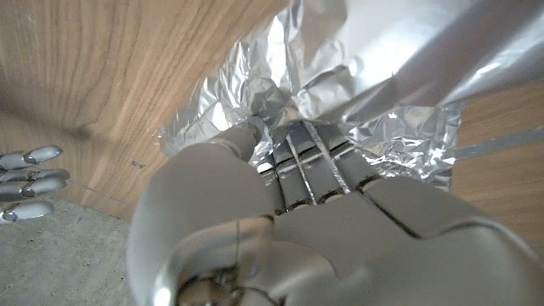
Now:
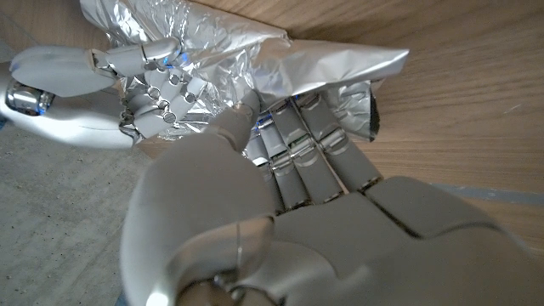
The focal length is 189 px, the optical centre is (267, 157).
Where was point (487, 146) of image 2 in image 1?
out of view
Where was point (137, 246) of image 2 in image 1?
on the gripper
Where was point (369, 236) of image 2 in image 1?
on the gripper
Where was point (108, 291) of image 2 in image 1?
out of view
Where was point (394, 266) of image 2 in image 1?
on the gripper
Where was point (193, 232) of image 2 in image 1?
on the gripper
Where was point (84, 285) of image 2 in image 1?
out of view
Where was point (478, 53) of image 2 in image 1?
out of view
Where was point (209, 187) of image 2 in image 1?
on the gripper
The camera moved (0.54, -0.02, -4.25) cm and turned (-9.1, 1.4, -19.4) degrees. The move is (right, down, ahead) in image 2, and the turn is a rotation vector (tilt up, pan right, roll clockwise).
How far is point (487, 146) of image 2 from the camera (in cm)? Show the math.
Match in image 1: out of view, so can't triangulate
Depth ≈ 15.9 cm
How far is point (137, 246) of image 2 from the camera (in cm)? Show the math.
Match in image 1: it moves with the camera, so can't triangulate
Depth ≈ 4.5 cm
